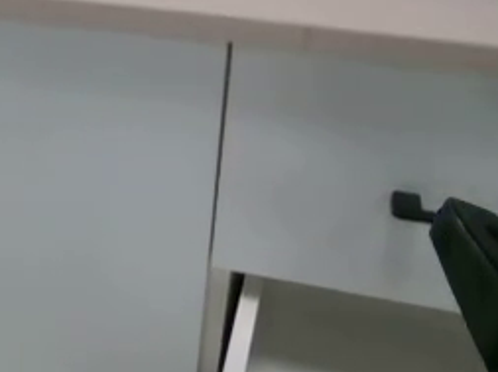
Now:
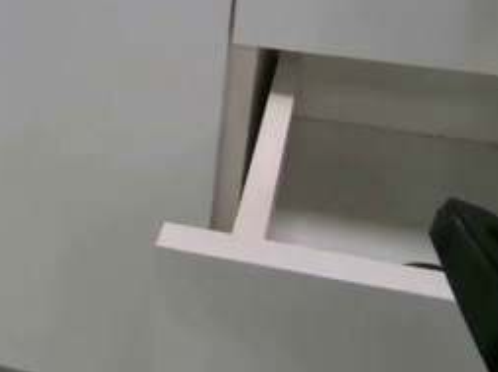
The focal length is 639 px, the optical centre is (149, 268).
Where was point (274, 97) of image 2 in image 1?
[243, 301]
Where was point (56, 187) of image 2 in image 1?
[73, 342]
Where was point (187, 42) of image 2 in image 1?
[178, 263]
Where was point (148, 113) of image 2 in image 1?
[147, 302]
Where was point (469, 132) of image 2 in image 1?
hidden
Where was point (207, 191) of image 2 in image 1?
[193, 355]
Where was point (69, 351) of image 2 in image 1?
out of view
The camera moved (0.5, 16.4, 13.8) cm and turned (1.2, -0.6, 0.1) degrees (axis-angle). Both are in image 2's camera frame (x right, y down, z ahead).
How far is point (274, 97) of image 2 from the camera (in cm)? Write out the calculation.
Match in image 1: (243, 301)
Lens distortion: small
With the camera's turn undone = (243, 301) rotated by (-1.2, 0.6, -0.1) degrees = (250, 314)
Disparity in y = 314 - 97 = 217 px
Pixels from centre = 314 - 268 = 46 px
Depth = (focal length × move down - pixels from centre × move ahead) / disparity = (639 × 16.4 - 46 × 13.8) / 217 = (10479.6 - 634.8) / 217 = 9844.8 / 217 = 45.4 cm
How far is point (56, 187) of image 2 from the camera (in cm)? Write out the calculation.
Match in image 1: (73, 342)
Lens distortion: small
With the camera's turn undone = (73, 342) rotated by (-1.2, 0.6, -0.1) degrees = (80, 356)
Disparity in y = 356 - 187 = 169 px
Pixels from centre = 356 - 268 = 88 px
Depth = (focal length × move down - pixels from centre × move ahead) / disparity = (639 × 16.4 - 88 × 13.8) / 169 = (10479.6 - 1214.4) / 169 = 9265.2 / 169 = 54.8 cm
